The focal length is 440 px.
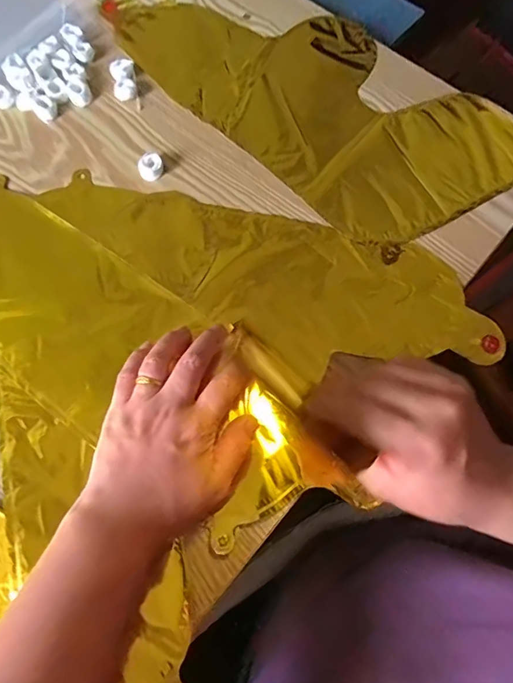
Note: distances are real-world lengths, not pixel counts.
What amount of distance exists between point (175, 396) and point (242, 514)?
0.303 ft

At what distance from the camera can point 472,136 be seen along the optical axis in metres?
0.412

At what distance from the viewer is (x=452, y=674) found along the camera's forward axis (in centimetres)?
21.7

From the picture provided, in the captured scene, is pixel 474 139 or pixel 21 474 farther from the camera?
pixel 474 139

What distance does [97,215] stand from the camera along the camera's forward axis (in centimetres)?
37.4

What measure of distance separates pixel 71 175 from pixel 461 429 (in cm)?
36.4

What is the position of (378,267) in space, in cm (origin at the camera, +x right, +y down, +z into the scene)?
(10.0, -6.1, 36.6)

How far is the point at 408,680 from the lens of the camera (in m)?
0.233

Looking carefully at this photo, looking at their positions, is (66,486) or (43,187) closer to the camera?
(66,486)

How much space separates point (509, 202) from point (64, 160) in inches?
15.45

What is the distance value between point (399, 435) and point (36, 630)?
204mm

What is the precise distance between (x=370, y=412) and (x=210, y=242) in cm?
20.2

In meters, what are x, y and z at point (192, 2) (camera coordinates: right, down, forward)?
(-0.067, -0.356, 0.469)

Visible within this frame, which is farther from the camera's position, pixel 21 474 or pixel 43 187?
pixel 43 187

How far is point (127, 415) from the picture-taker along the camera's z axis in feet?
0.946

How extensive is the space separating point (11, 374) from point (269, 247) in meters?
0.222

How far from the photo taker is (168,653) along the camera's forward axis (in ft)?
0.895

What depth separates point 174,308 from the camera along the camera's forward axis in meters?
0.348

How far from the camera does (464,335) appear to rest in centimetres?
34.7

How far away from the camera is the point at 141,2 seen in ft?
1.529

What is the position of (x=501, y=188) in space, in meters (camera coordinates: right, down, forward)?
(0.215, -0.134, 0.396)

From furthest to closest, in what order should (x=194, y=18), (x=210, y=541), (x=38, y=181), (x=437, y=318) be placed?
(x=194, y=18) > (x=38, y=181) > (x=437, y=318) > (x=210, y=541)

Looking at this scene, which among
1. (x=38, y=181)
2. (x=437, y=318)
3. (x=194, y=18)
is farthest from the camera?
(x=194, y=18)
